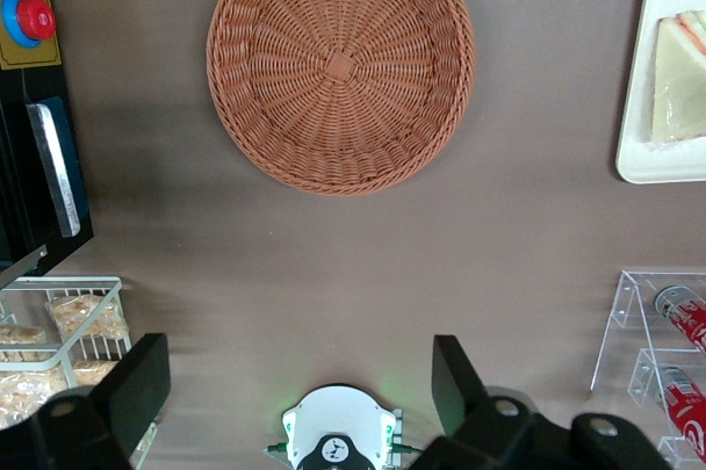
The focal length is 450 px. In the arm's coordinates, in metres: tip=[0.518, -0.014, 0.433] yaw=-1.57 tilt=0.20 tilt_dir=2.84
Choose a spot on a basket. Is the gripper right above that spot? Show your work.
Basket: at (340, 47)
Where the gripper would land: (345, 122)
Error right in the image ≈ -0.005 m
Error up in the image ≈ 0.088 m
Image right, in the arm's axes = (cos(yaw), sin(yaw)) = (cos(-1.57), sin(-1.57)) = (0.001, -1.000)
Image up, in the arm's axes = (-sin(yaw), cos(yaw)) = (1.000, 0.001)
Move = error right · image right + error up · image up = -0.005 · (0.001, -1.000) + 0.088 · (1.000, 0.001) = (0.088, 0.005) m
New position = tip + move = (0.518, -0.014) + (0.088, 0.005) = (0.606, -0.009) m
Distance to move = √(0.088² + 0.005²) = 0.088 m
Lined up (within 0.02 m)? 0.088 ≥ 0.02, so no
